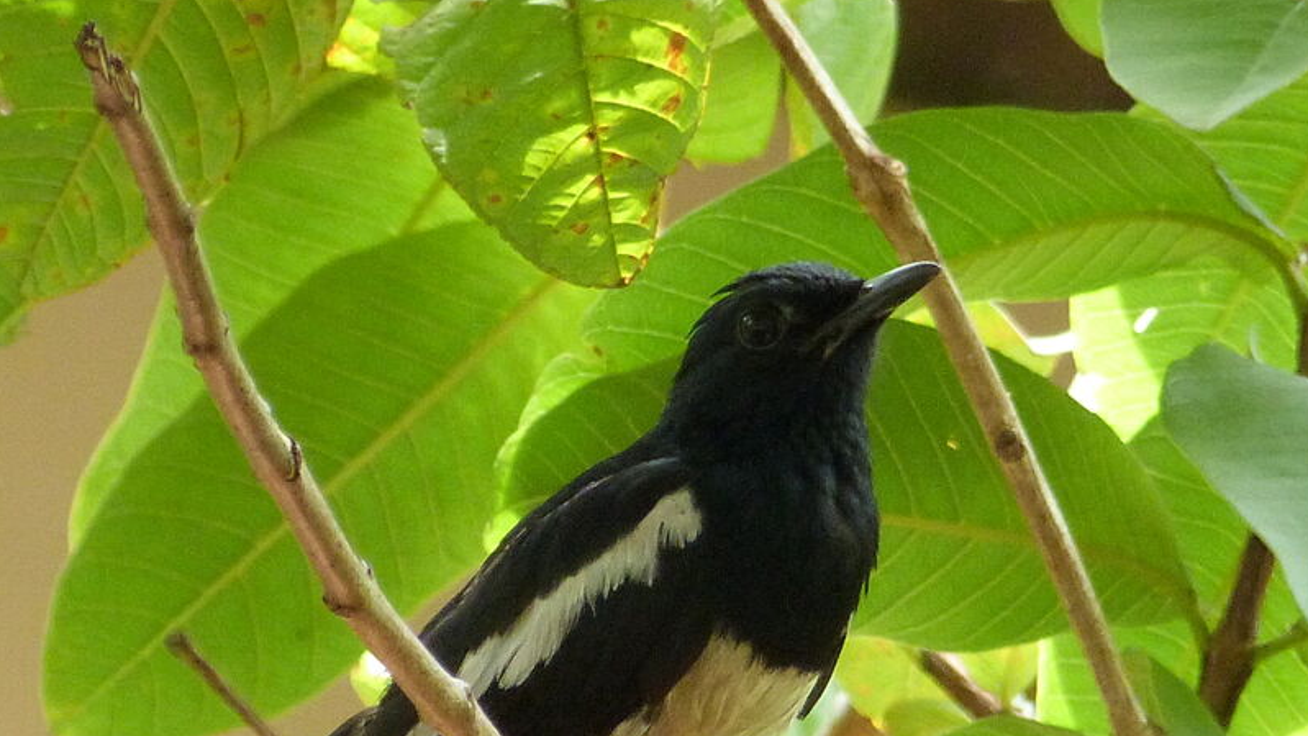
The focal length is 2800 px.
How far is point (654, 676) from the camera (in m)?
0.473
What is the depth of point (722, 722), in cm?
48.5
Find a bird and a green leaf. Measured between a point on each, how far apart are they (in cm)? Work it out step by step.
Bird: at (567, 656), depth ≈ 47.2 cm
Green leaf: at (972, 208), depth ≈ 44.6 cm
Gap across the image ≈ 9.7 cm
Depth gap = 47.2 - 44.6 = 2.6 cm
Straight-line distance = √(gap across the image² + depth gap²) = √(9.7² + 2.6²) = 10.0 cm
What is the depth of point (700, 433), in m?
0.509
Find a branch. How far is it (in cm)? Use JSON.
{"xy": [1246, 607], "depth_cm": 44.2}
